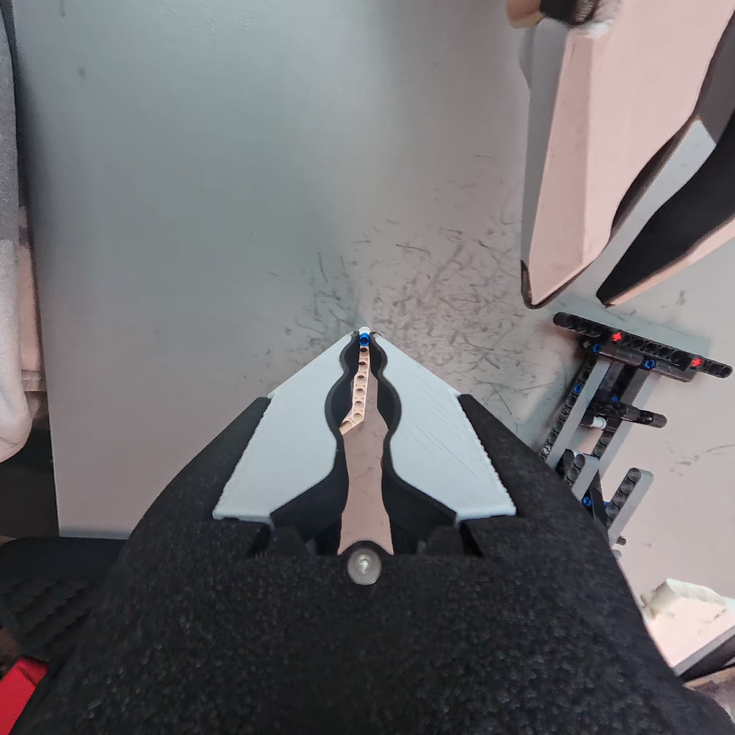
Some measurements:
1. Distance between the surface at <39, 523> and the surface at <31, 662> please
70.7 cm
2. What's the 3D distance the surface at <701, 251> to the surface at <357, 66>?
13.3 cm
3. I want to know how far the surface at <39, 523> is from the camera.
27.8 cm
4. Tell me the distance from the viewpoint to the surface at <357, 66>.
12.2 cm
5. Could you work out the distance between the surface at <478, 717> and the surface at <94, 540>?
28.6 cm
6. Between the surface at <31, 662> and the surface at <724, 439>, what's closest to the camera?
The surface at <724, 439>
